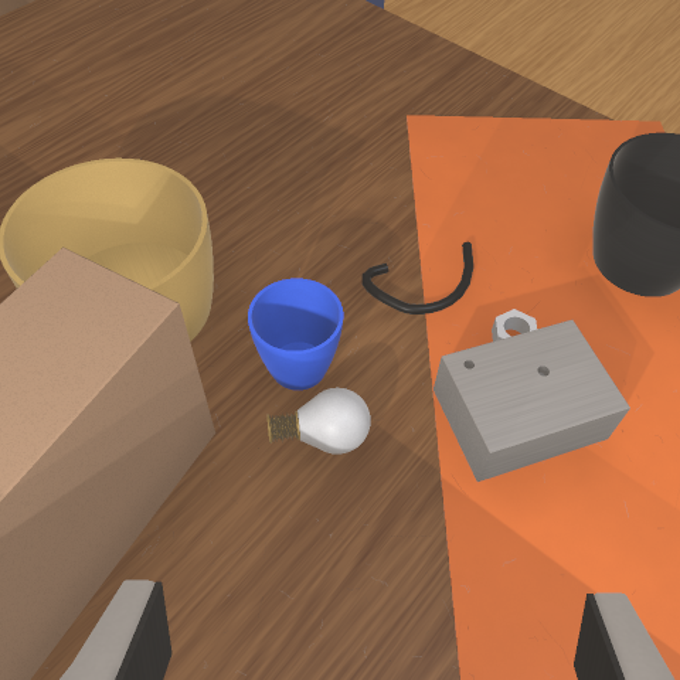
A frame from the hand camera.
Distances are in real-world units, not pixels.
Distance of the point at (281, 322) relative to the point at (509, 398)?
approximately 0.14 m
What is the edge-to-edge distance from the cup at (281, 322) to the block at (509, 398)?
approximately 0.06 m
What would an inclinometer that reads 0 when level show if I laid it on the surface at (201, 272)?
approximately 87°
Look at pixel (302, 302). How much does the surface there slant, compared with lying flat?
approximately 82°
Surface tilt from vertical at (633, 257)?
approximately 9°
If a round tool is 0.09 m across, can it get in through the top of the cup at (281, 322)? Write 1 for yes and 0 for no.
0
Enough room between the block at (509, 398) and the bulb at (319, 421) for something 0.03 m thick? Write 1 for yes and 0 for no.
1
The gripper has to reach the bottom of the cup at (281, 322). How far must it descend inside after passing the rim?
approximately 0.05 m
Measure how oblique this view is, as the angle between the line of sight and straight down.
approximately 35°
